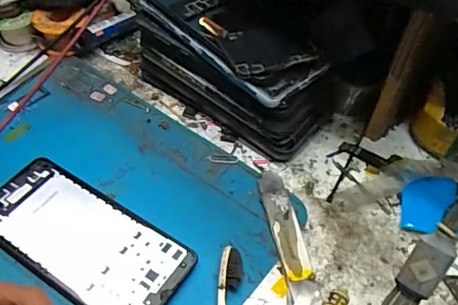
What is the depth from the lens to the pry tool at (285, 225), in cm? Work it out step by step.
Opposite edges: (266, 170), (302, 280)
Physical span across the view ≈ 8.8 cm
Apparent span = √((302 − 266)² + (280 − 170)²) = 116 px
Focal length ≈ 460 px
Distance from the camera = focal length × physical span / apparent span = 460 × 8.8 / 116 = 34.9 cm
